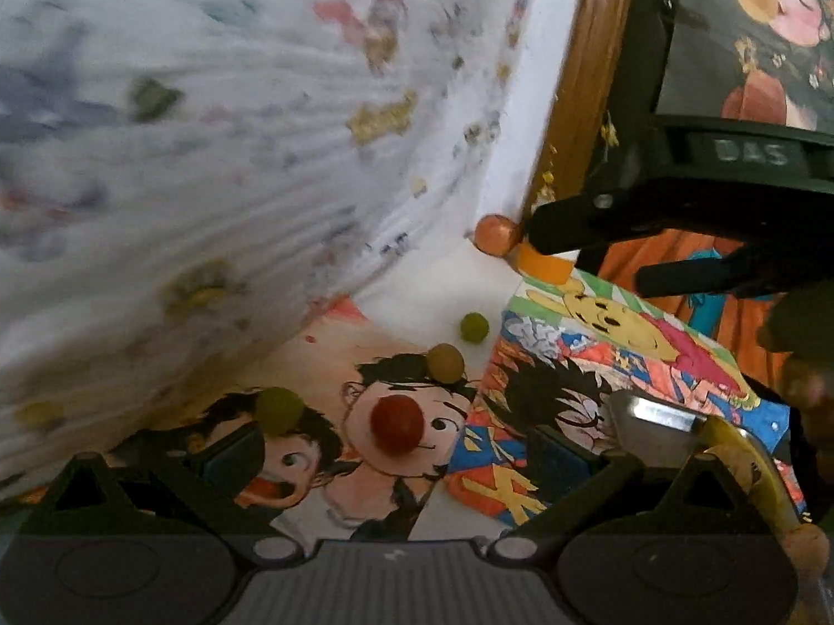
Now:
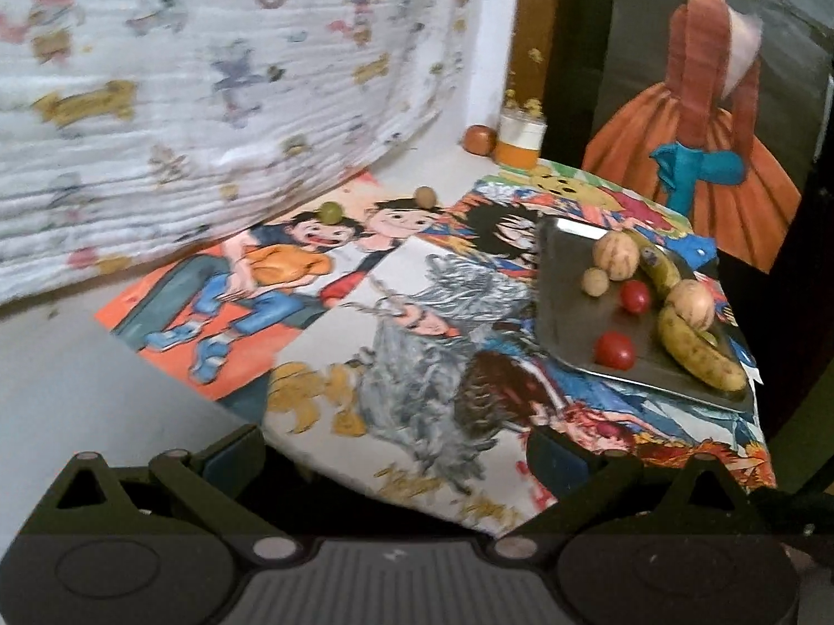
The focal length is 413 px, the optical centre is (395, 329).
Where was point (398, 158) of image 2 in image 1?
[392, 266]
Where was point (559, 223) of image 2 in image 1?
[632, 405]
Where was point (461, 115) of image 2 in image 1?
[475, 197]
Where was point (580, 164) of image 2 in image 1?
[599, 267]
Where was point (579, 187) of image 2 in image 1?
[621, 316]
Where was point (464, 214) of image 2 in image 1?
[503, 397]
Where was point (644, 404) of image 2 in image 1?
out of view
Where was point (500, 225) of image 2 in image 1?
[560, 421]
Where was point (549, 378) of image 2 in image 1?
out of view
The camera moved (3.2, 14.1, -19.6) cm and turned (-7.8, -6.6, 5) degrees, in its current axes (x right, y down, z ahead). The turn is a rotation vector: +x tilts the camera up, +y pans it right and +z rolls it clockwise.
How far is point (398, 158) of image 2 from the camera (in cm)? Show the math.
Match in image 1: (392, 266)
Lens distortion: too large to triangulate
Depth ≈ 60.3 cm
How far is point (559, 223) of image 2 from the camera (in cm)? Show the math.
Match in image 1: (632, 405)
Lens distortion: too large to triangulate
Depth ≈ 48.5 cm
